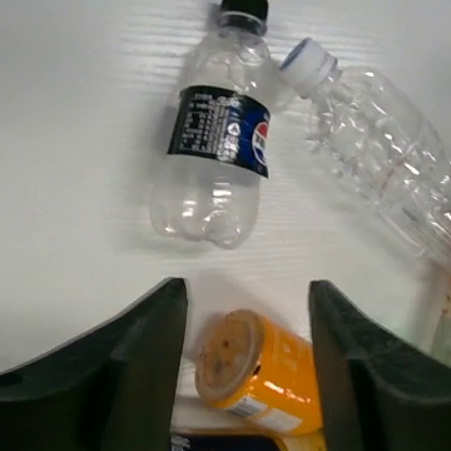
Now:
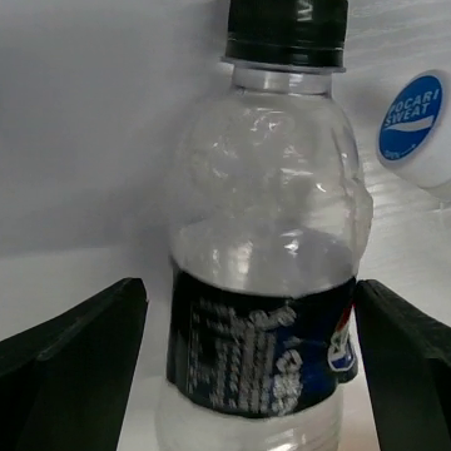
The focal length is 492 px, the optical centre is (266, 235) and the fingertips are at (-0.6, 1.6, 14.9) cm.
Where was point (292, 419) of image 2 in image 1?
[231, 168]
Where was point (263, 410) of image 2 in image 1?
[218, 153]
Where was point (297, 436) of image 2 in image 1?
[231, 187]
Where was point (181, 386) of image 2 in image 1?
[175, 150]
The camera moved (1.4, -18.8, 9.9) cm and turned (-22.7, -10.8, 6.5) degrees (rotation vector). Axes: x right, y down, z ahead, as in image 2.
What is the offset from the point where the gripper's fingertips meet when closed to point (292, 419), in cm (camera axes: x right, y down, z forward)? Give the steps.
Match in image 1: (231, 168)
Lens distortion: small
Corrected for the turn = (231, 168) rotated by (22.7, 10.8, -6.5) degrees = (306, -55)
Shift in y = -55 − 419 = -474 px
Pixels from centre = -55 − 235 = -290 px
Depth = (focal length × move down − pixels from centre × move ahead) ÷ shift = (492 × (-18.8) − (-290) × 9.9) ÷ (-474) = (-9249.6 − (-2871)) ÷ (-474) = -6378.6 ÷ (-474) = 13.5 cm
Right of the camera = (x − centre x) × depth ÷ focal length = (292 − 266) × 13.5 ÷ 492 = 0.7 cm
Down from the camera = (y − centre y) × depth ÷ focal length = (419 − 235) × 13.5 ÷ 492 = 5.0 cm
From the fingertips = (right, down, depth) − fingertips = (0.7, 5.0, 13.5) − (-0.6, 1.6, 14.9) = (1.3, 3.4, -1.4) cm
If I closed now, would that point be between the fingertips? maybe
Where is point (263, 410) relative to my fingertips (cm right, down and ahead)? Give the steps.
Match in image 1: (218, 153)
Lens distortion: small
Corrected for the turn = (218, 153) rotated by (22.7, 10.8, -6.5) degrees = (289, -72)
Shift in y = -72 − 410 = -482 px
Pixels from centre = -72 − 235 = -307 px
Depth = (focal length × move down − pixels from centre × move ahead) ÷ shift = (492 × (-18.8) − (-307) × 9.9) ÷ (-482) = (-9249.6 − (-3039.3)) ÷ (-482) = -6210.3 ÷ (-482) = 12.9 cm
Right of the camera = (x − centre x) × depth ÷ focal length = (263 − 266) × 12.9 ÷ 492 = -0.1 cm
Down from the camera = (y − centre y) × depth ÷ focal length = (410 − 235) × 12.9 ÷ 492 = 4.6 cm
From the fingertips = (right, down, depth) − fingertips = (-0.1, 4.6, 12.9) − (-0.6, 1.6, 14.9) = (0.5, 3.0, -2.0) cm
If I closed now, would that point be between the fingertips? maybe
